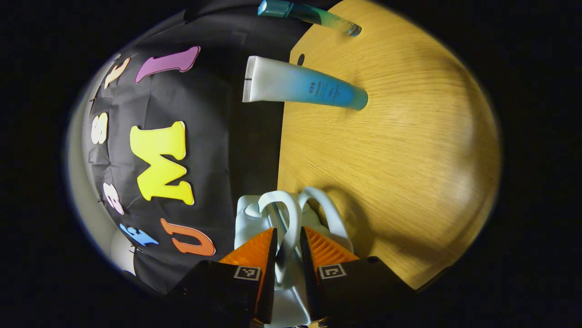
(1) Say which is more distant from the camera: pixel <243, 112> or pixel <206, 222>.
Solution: pixel <206, 222>
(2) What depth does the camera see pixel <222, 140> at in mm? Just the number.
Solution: 415
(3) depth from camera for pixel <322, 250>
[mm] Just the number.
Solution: 85
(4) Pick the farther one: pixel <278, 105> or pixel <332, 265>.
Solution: pixel <278, 105>
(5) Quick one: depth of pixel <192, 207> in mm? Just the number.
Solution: 454
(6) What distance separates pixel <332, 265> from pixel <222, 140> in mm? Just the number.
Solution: 454
